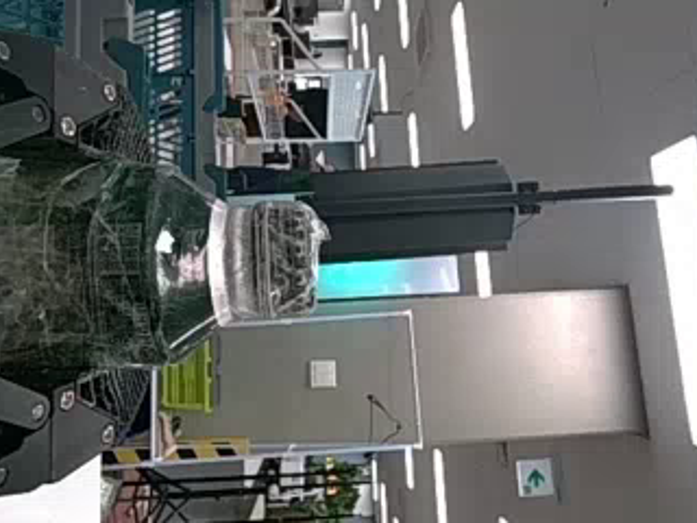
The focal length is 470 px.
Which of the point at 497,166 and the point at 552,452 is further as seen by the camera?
the point at 552,452

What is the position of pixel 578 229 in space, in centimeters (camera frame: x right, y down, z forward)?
(134.0, -18.5, 282.4)

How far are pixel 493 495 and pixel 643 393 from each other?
5.734 ft

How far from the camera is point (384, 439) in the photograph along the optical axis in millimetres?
2225

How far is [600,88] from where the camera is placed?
258.0 centimetres

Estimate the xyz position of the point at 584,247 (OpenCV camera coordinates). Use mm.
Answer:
(1347, -81, 2762)

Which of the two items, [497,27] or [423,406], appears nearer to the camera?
[423,406]

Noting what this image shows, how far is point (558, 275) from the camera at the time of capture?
3.04 m

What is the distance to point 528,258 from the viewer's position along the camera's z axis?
341.5cm

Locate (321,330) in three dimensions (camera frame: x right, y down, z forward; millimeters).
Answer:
(-136, 334, 2308)

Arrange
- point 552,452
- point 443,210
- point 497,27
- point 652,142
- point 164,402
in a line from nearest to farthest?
point 443,210 → point 164,402 → point 652,142 → point 552,452 → point 497,27

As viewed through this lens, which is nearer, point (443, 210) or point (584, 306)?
point (443, 210)

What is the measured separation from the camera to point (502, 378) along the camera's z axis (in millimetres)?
2290

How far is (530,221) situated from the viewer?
3405 mm

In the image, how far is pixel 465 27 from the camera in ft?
15.25

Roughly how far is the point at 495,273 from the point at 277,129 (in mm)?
2194

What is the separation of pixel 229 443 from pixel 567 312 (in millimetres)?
1740

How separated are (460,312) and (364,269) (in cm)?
51.4

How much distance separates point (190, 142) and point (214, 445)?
74.02 inches

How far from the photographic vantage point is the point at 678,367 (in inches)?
82.30

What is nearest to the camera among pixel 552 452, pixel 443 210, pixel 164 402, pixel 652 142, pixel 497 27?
pixel 443 210

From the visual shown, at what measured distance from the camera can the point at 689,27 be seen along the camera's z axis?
1979 millimetres

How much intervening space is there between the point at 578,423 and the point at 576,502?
0.90 meters
